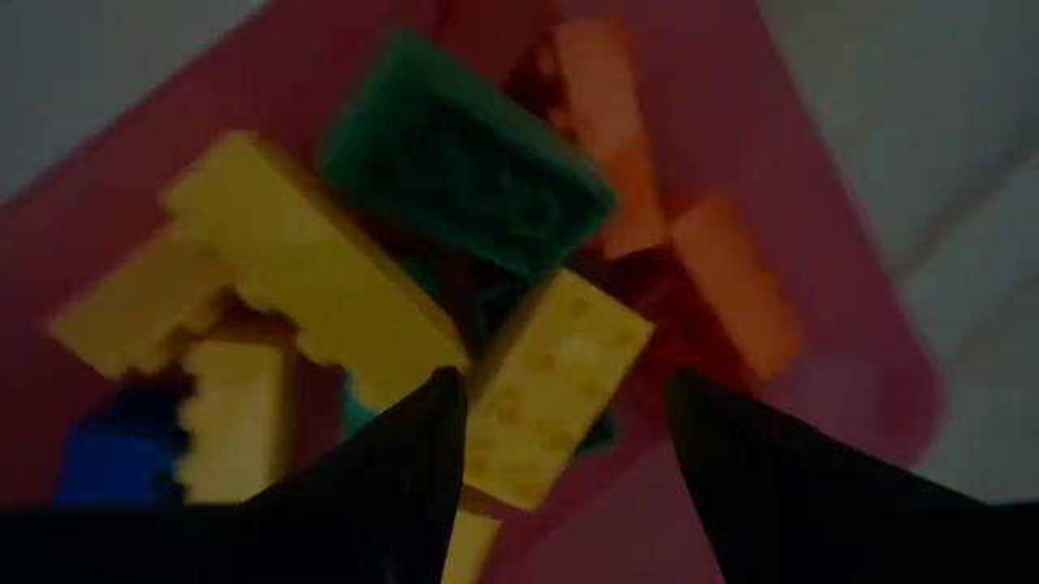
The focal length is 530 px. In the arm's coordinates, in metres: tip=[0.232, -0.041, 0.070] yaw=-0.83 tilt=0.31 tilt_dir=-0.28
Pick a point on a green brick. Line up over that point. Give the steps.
Green brick: at (463, 154)
Going straight down, the gripper lands at: (532, 348)
Gap right in the image: about -0.019 m
Gap up in the image: about 0.047 m
Image right, in the arm's axes = (cos(yaw), sin(yaw)) = (cos(-0.83), sin(-0.83)) = (0.675, -0.738)
Image up, in the arm's axes = (-sin(yaw), cos(yaw)) = (0.738, 0.675)
Move = gap right * image right + gap up * image up = -0.019 * (0.675, -0.738) + 0.047 * (0.738, 0.675) = (0.022, 0.046) m
Goal = tip + move = (0.232, -0.041) + (0.022, 0.046) = (0.254, 0.005) m
Length of the move = sqrt(0.022^2 + 0.046^2) = 0.051 m
Lined up to begin with (within 0.02 m)? 0.051 >= 0.02, so no
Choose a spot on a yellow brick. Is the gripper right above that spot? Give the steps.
Yellow brick: at (549, 390)
Going straight down, the gripper lands at: (532, 348)
Gap right in the image: about 0.005 m
Gap up in the image: about -0.013 m
Image right, in the arm's axes = (cos(yaw), sin(yaw)) = (cos(-0.83), sin(-0.83)) = (0.675, -0.738)
Image up, in the arm's axes = (-sin(yaw), cos(yaw)) = (0.738, 0.675)
Move = gap right * image right + gap up * image up = 0.005 * (0.675, -0.738) + (-0.013) * (0.738, 0.675) = (-0.006, -0.012) m
Goal = tip + move = (0.232, -0.041) + (-0.006, -0.012) = (0.226, -0.053) m
Length of the move = sqrt((-0.006)^2 + (-0.012)^2) = 0.013 m
Lined up (within 0.02 m)? 0.013 < 0.02, so yes
